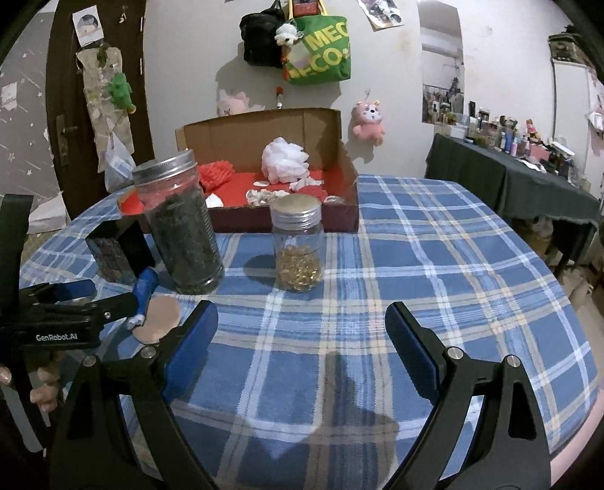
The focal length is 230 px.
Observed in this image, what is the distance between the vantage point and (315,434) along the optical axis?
0.330 ft

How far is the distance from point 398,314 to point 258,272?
161 mm

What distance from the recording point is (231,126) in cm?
45.2

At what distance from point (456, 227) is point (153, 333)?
37.8cm

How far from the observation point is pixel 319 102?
1123 millimetres

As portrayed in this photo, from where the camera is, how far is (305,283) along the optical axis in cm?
20.3

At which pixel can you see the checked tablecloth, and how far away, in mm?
(434, 264), 220 mm

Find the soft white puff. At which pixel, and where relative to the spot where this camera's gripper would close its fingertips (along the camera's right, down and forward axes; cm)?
[284, 154], offset (-3.0, -19.8, 28.5)

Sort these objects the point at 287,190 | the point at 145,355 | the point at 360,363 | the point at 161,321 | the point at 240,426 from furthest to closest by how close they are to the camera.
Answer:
1. the point at 287,190
2. the point at 161,321
3. the point at 360,363
4. the point at 240,426
5. the point at 145,355

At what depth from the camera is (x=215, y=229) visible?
28.9 cm

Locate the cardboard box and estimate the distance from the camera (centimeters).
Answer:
(264, 127), 45.3 centimeters

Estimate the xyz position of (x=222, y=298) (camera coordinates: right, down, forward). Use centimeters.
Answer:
(-6.9, 5.2, 19.7)

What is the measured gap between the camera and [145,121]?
1.176m

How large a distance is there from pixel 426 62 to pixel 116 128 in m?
1.791

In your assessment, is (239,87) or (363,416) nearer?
(363,416)

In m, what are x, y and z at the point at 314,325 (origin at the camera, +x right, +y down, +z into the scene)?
(0.011, 0.066, 0.173)

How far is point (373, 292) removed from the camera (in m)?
0.196

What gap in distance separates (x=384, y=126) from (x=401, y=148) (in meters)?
0.168

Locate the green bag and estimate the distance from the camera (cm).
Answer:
(319, 52), 81.0 cm

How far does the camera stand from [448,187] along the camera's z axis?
398 millimetres

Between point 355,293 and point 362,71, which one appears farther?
point 362,71
